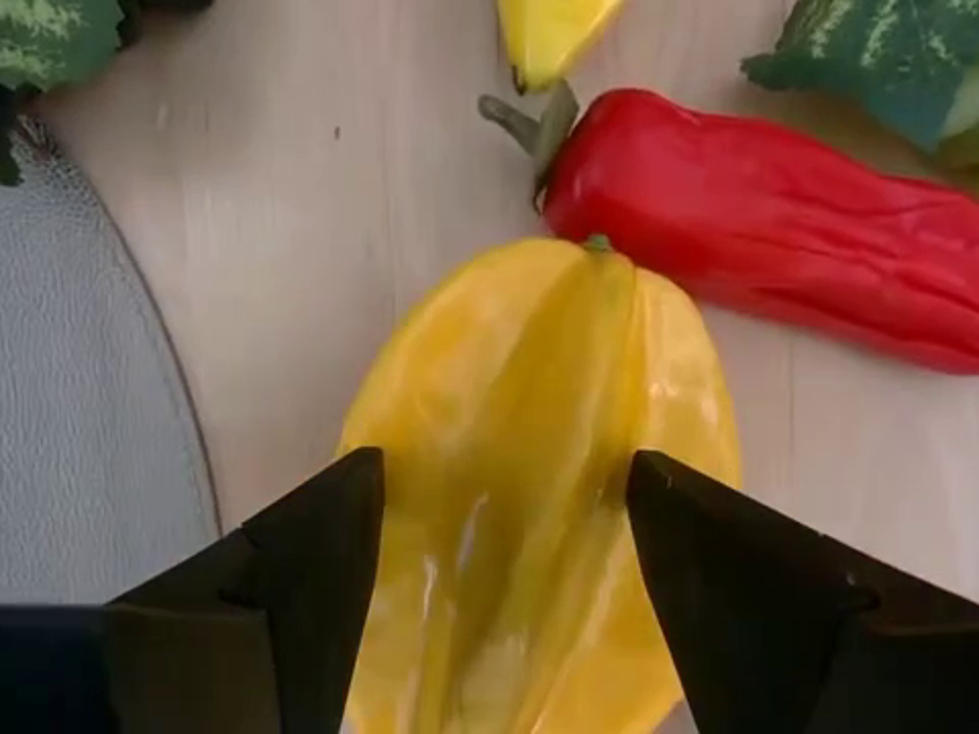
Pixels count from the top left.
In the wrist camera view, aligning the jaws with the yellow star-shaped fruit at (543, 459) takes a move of 0.5 centimetres to the right and 0.6 centimetres up.
